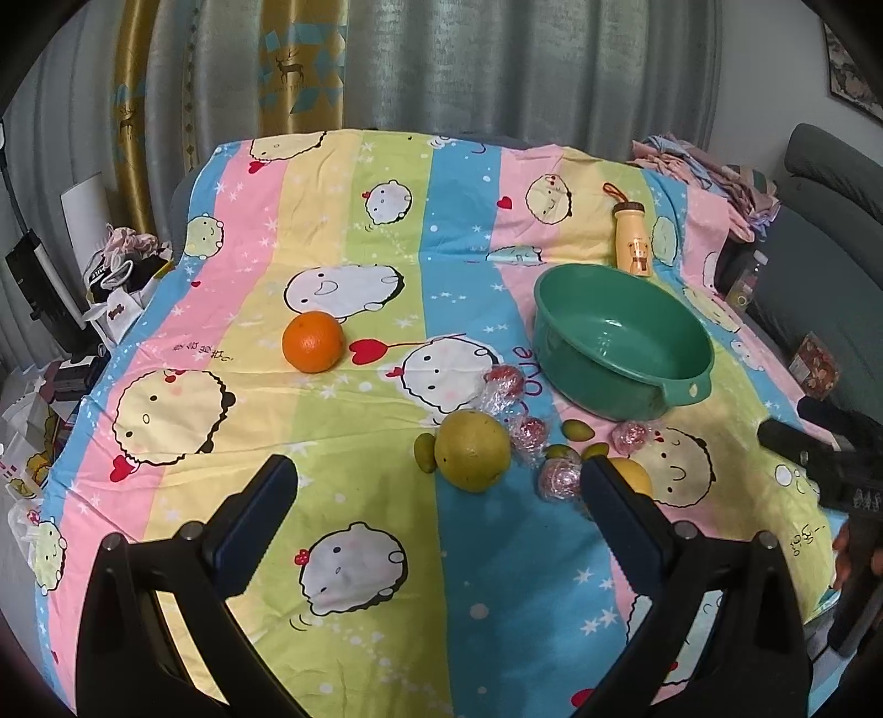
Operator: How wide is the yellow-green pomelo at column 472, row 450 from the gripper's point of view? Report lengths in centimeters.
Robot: About 5.7 cm across.
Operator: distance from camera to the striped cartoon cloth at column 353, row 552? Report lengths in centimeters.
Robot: Maybe 19.8 cm.
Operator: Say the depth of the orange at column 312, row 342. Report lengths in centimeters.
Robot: 30.6 cm, roughly.
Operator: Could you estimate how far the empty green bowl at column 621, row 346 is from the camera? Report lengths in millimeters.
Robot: 384 mm or so.
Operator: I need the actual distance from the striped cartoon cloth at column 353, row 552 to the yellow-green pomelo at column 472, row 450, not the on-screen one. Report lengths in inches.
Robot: My estimate is 4.3 in.
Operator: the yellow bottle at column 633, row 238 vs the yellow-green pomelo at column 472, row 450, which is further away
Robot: the yellow bottle
